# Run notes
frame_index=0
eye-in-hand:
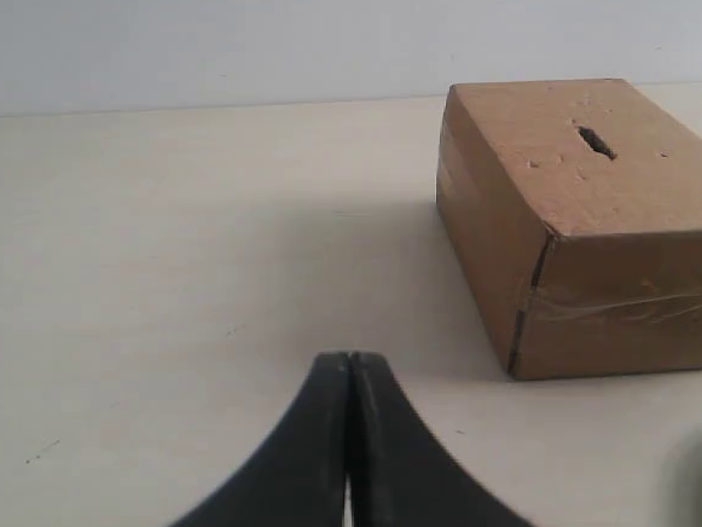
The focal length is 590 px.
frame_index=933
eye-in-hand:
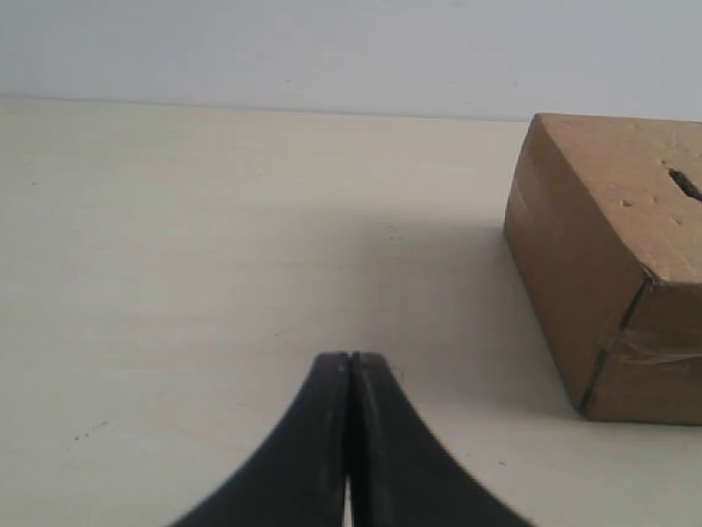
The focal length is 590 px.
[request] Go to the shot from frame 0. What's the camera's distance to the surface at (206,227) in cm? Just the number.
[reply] 44.6
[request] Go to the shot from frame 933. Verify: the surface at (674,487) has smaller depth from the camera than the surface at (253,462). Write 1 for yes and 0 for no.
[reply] 0
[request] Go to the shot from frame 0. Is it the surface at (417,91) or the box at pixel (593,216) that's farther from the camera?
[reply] surface at (417,91)
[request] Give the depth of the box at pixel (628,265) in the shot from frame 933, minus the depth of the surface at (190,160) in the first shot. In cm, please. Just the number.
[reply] -26.6
